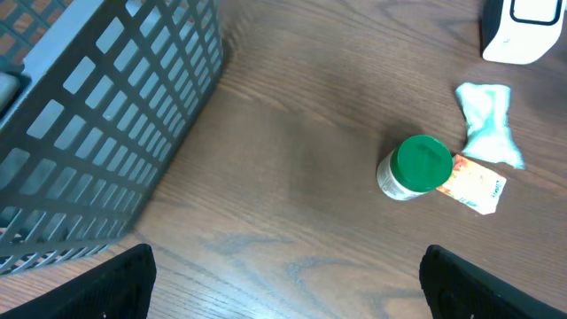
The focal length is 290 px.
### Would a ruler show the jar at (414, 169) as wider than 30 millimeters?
Yes

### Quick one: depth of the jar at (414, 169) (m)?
0.331 meters

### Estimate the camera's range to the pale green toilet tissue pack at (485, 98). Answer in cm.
44.1 centimeters

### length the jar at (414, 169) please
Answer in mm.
94 millimeters

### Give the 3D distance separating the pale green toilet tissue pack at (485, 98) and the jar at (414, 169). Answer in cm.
22.1 centimeters

